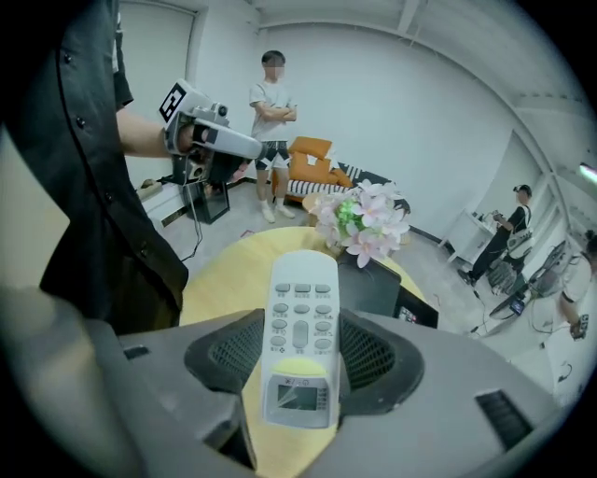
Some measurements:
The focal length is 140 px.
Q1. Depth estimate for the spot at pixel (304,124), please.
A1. 67.6 in.

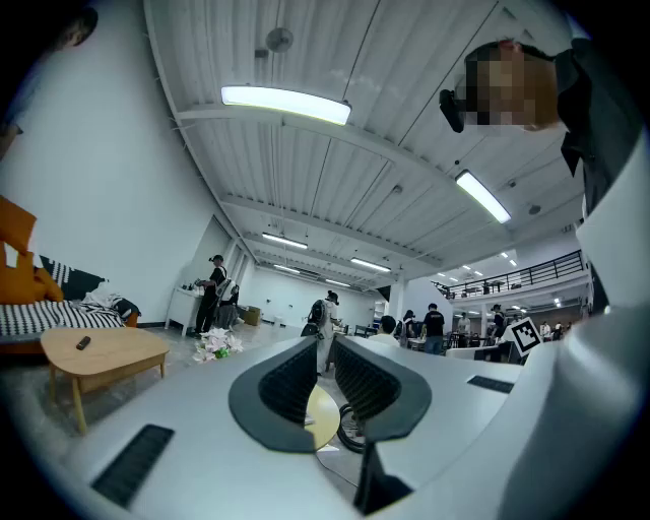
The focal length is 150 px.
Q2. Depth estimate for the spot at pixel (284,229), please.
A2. 153.3 in.

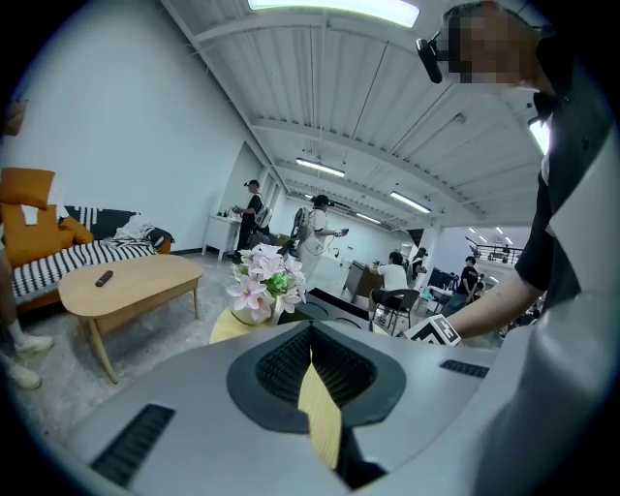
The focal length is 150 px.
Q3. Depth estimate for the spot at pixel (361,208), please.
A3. 187.2 in.

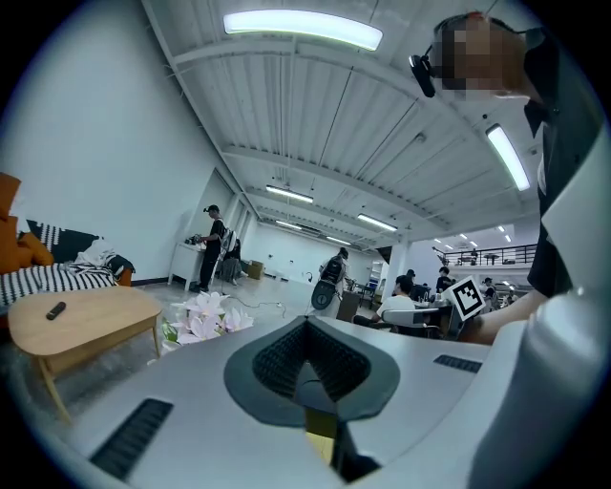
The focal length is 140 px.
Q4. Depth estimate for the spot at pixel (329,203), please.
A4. 158.5 in.

